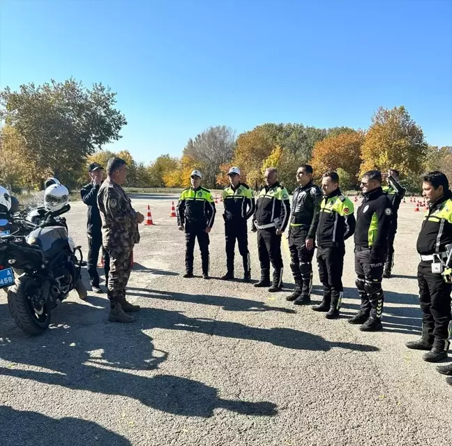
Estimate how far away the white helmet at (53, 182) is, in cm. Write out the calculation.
Edges: (44, 188), (60, 182)
Real size: about 27.0 cm
Apparent size = sqrt((60 - 44)^2 + (188 - 182)^2) = 17 px
Focal length: about 360 px
Depth = focal length * real size / apparent size = 360 * 27.0 / 17 = 571.8 cm
